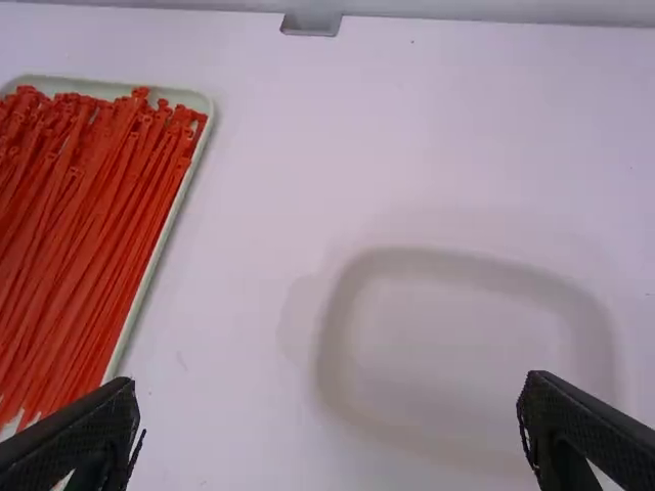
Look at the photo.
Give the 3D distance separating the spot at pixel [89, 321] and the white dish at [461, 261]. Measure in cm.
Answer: About 30.1 centimetres.
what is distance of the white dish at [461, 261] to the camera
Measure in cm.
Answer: Roughly 29.1 centimetres from the viewpoint.
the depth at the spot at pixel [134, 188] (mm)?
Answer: Looks like 369 millimetres.
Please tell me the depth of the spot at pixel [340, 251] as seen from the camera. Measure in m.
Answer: It's about 0.329 metres away.
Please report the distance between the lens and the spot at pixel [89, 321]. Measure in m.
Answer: The depth is 0.330 metres.
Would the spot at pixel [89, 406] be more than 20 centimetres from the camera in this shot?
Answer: Nope.
